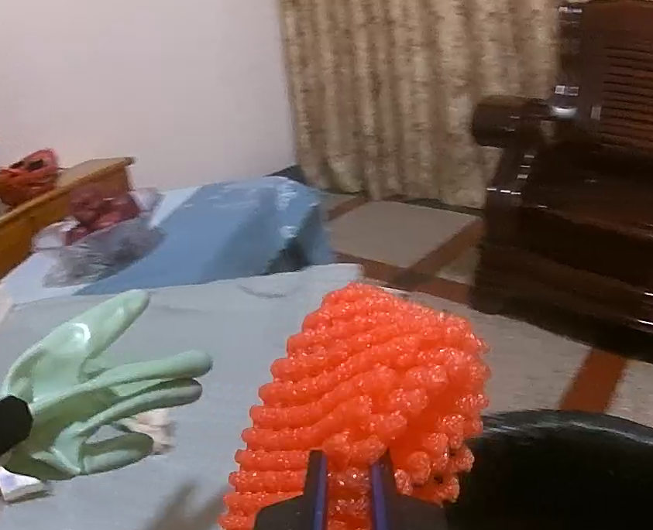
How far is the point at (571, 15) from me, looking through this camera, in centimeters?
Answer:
about 138.7 cm
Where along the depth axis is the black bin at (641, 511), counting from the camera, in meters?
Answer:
about 0.255 m
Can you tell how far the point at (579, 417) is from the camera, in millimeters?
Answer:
about 294 mm
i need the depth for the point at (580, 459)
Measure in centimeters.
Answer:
about 28.3 cm
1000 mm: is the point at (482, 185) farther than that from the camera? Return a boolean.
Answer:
true
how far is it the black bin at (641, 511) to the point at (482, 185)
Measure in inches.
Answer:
about 80.2 in
